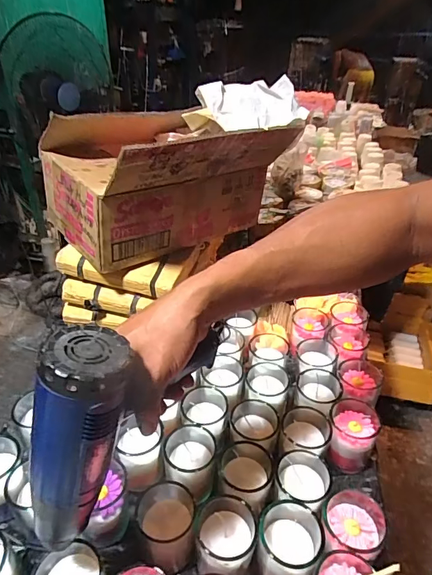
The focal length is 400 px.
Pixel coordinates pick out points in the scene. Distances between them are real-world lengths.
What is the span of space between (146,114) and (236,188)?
0.195 metres

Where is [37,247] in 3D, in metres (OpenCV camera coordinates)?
(-0.983, -0.221, 2.185)

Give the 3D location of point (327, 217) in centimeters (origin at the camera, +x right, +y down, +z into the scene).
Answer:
(10.8, -6.8, 38.4)

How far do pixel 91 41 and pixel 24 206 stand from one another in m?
1.201

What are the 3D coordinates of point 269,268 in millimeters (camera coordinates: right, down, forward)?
(50, -18, 369)

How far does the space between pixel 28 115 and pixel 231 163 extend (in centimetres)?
152.4

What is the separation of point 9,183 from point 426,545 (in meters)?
2.503

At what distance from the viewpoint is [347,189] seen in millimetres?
1124

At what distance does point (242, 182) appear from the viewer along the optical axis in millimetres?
710

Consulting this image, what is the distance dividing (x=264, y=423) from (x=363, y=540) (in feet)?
0.638

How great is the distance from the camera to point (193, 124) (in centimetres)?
72.3

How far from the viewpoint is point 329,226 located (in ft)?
1.241

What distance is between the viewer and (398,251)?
0.382 m

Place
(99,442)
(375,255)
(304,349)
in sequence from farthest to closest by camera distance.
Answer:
(304,349)
(375,255)
(99,442)

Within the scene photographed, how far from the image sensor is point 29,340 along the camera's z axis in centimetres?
180.1

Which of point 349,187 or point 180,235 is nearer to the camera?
point 180,235

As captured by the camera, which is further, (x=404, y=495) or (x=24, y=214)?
(x=24, y=214)

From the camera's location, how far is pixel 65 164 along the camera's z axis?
62.0 cm

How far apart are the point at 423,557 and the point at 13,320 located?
1862 mm

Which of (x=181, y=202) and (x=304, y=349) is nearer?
(x=181, y=202)

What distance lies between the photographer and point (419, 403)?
154.3cm

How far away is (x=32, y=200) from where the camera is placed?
2.197 m

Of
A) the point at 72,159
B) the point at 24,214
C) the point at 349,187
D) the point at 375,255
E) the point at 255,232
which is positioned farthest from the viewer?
the point at 24,214
